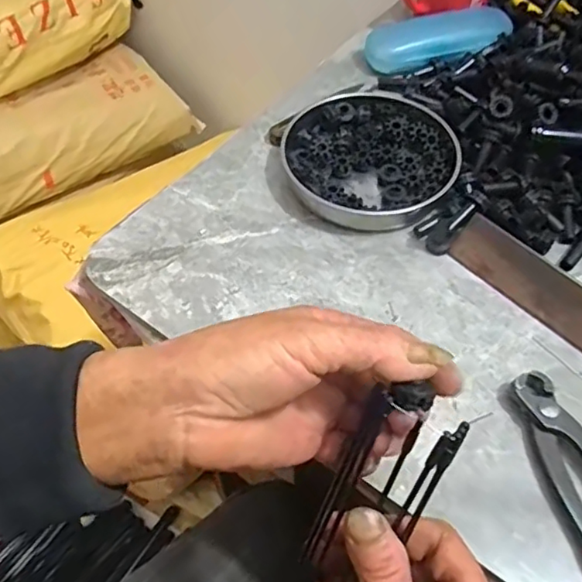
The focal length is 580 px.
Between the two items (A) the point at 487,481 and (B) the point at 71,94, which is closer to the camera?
(A) the point at 487,481

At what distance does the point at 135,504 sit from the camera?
1080 mm

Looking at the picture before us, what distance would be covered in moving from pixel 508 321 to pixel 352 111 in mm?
226

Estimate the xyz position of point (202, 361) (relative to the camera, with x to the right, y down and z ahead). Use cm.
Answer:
(-3.6, 2.8, 23.3)

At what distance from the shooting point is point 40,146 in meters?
1.049

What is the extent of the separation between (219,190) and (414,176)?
6.34 inches

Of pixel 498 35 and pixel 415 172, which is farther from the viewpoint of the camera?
pixel 498 35

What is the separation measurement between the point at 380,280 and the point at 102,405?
0.801 ft

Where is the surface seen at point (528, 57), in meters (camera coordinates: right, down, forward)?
(0.210, -0.206, 0.511)

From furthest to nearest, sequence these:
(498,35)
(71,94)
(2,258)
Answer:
(71,94) → (2,258) → (498,35)

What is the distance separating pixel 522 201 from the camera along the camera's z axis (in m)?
0.440

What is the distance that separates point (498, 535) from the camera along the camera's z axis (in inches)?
12.74

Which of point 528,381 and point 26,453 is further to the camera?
point 528,381

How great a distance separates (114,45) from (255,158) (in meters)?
0.917

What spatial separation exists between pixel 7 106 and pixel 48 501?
0.986m

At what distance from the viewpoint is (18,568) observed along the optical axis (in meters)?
1.023

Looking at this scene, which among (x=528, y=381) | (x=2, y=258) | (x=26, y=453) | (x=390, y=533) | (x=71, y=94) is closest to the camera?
(x=26, y=453)

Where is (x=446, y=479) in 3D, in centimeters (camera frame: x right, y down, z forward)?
(9.2, 11.1, 34.2)

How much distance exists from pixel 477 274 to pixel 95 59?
1058mm

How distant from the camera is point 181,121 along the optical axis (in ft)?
4.067

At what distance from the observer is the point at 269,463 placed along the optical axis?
10.32 inches

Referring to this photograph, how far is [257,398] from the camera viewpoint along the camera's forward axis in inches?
9.20

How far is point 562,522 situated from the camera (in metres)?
0.327
